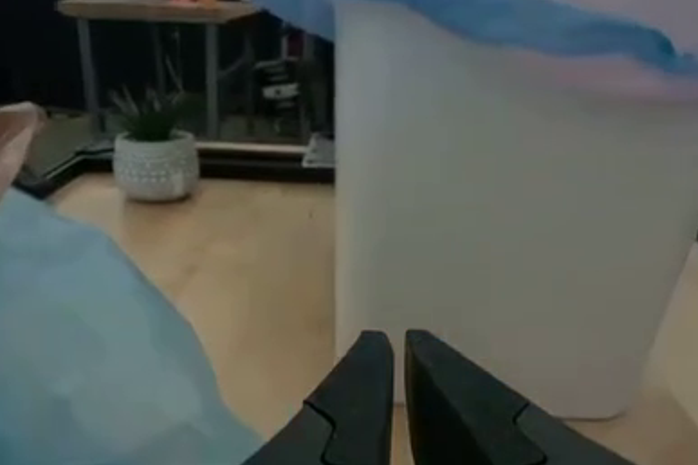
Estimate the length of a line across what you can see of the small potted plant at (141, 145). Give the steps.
Physical size ≈ 8.6 cm
Edges: (113, 146), (193, 144)
Size in the image = √((193 − 113)² + (146 − 144)²) = 80 px
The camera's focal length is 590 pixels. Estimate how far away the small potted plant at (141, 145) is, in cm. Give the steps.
Distance from the camera = focal length × physical size ÷ size in the image = 590 × 8.6 ÷ 80 = 63.4 cm
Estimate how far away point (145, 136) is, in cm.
65.7
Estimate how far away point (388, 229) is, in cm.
29.8
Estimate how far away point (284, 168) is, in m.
0.78
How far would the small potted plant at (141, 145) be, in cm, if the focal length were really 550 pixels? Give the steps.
Distance from the camera = focal length × physical size ÷ size in the image = 550 × 8.6 ÷ 80 = 59.1 cm
